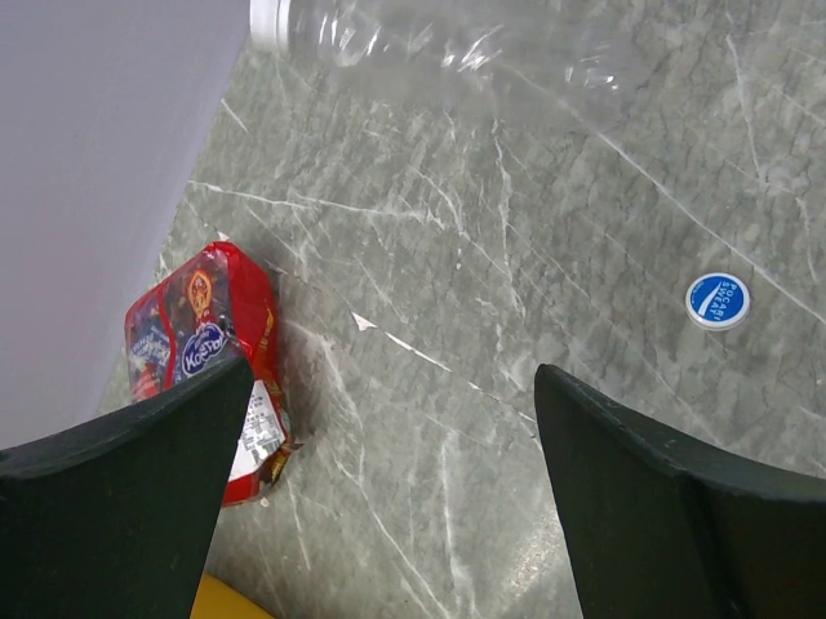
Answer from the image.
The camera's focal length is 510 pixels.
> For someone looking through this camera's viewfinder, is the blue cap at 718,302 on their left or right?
right
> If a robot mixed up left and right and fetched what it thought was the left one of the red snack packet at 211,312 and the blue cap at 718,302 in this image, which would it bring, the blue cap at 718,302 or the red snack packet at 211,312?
the blue cap
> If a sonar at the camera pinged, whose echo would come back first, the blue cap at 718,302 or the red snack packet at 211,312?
the blue cap
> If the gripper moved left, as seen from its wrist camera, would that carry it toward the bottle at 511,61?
no
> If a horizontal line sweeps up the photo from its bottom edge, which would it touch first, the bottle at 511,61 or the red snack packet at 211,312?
the red snack packet
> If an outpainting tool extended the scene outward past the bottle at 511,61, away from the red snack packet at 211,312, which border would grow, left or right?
right
